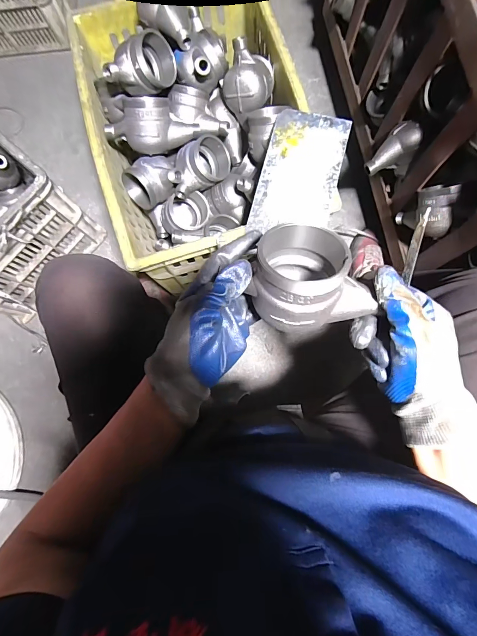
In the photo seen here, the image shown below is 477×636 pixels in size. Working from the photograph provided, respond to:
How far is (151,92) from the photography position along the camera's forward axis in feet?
1.839

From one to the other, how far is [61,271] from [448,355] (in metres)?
0.397

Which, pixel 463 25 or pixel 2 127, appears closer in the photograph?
pixel 463 25

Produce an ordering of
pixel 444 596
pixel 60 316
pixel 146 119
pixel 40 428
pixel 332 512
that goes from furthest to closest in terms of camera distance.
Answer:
pixel 40 428
pixel 146 119
pixel 60 316
pixel 332 512
pixel 444 596

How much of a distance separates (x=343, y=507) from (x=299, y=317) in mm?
144

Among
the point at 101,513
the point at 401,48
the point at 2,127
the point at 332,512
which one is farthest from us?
the point at 2,127

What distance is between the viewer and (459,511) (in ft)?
0.671

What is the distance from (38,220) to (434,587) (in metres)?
0.767

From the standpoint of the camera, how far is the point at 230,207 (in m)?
0.633

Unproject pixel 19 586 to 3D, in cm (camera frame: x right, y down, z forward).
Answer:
(-13.6, 16.7, 20.4)

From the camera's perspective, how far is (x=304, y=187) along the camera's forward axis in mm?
518

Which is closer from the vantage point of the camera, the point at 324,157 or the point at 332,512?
the point at 332,512

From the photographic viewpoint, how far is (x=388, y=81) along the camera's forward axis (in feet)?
2.055

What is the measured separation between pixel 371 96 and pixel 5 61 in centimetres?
98.8

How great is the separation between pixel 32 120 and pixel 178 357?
1.005m

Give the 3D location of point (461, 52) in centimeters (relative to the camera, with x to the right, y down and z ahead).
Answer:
(28.2, -33.6, 41.5)

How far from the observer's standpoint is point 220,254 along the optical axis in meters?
0.327

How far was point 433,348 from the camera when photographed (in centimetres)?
27.3

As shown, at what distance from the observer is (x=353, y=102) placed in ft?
2.427

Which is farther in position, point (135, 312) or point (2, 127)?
point (2, 127)

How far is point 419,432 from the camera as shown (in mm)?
283

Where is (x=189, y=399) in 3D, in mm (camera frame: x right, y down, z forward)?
(-43, 72, 289)

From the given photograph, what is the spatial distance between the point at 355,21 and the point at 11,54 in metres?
0.903
